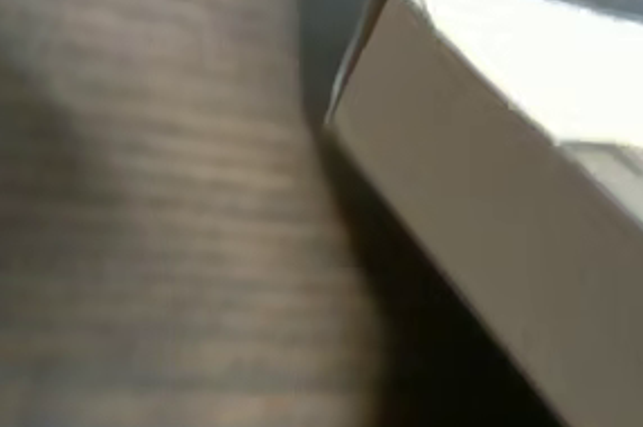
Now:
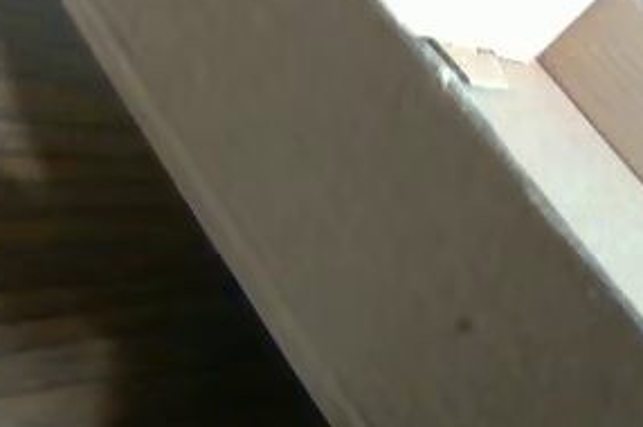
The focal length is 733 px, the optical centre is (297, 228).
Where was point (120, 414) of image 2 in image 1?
[394, 373]
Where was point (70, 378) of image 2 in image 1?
[362, 340]
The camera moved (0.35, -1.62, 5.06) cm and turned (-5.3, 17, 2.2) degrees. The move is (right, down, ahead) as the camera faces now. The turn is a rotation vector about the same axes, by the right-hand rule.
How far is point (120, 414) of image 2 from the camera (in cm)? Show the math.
Same point in image 1: (394, 373)
Lens distortion: small
Corrected for the turn = (394, 373) rotated by (5.3, -17, -2.2) degrees = (179, 304)
Disparity in y = 304 − 414 = -110 px
Pixels from centre = 304 − 228 = 76 px
Depth = (focal length × move down − pixels from centre × move ahead) ÷ disparity = (733 × (-1.62) − 76 × 5.06) ÷ (-110) = (-1187.46 − 384.56) ÷ (-110) = -1572.02 ÷ (-110) = 14.3 cm
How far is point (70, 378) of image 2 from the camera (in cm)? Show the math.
Same point in image 1: (362, 340)
Lens distortion: small
Corrected for the turn = (362, 340) rotated by (5.3, -17, -2.2) degrees = (145, 274)
Disparity in y = 274 − 378 = -104 px
Pixels from centre = 274 − 228 = 46 px
Depth = (focal length × move down − pixels from centre × move ahead) ÷ disparity = (733 × (-1.62) − 46 × 5.06) ÷ (-104) = (-1187.46 − 232.76) ÷ (-104) = -1420.22 ÷ (-104) = 13.7 cm
